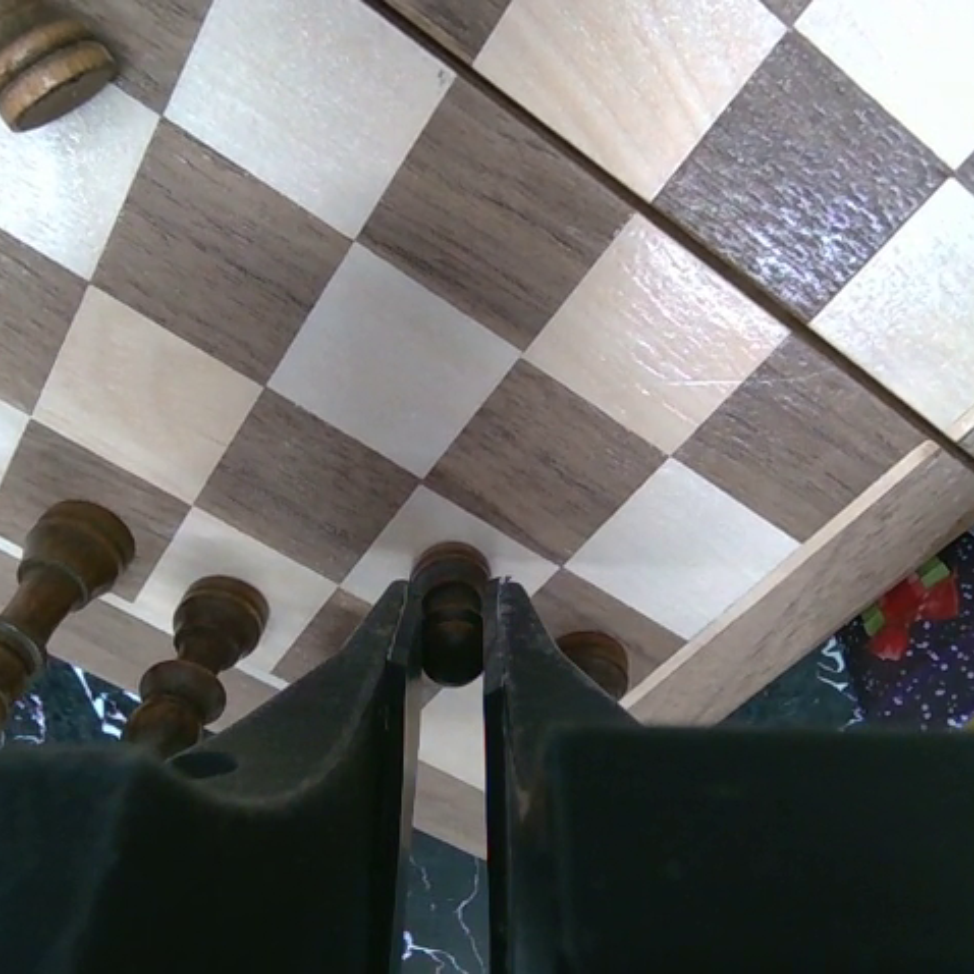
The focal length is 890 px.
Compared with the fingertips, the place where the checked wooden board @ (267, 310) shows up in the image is higher.
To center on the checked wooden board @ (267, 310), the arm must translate left.
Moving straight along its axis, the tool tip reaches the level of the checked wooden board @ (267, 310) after 2.8 cm.
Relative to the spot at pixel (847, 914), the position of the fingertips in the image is higher.
